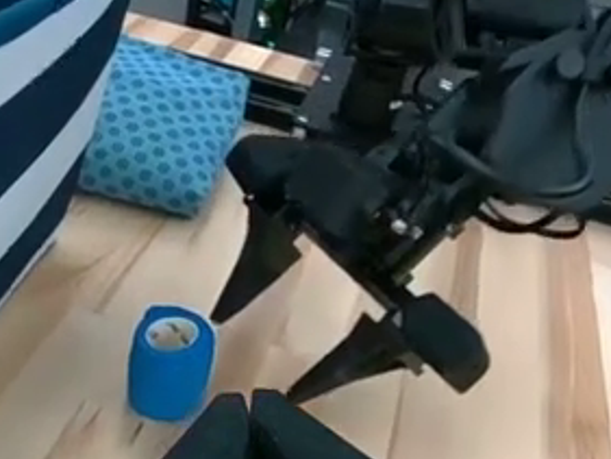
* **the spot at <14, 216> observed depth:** 339 mm.
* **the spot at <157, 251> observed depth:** 521 mm.
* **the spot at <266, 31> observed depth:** 2633 mm.
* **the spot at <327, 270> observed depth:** 548 mm.
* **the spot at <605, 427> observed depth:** 479 mm.
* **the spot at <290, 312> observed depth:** 500 mm.
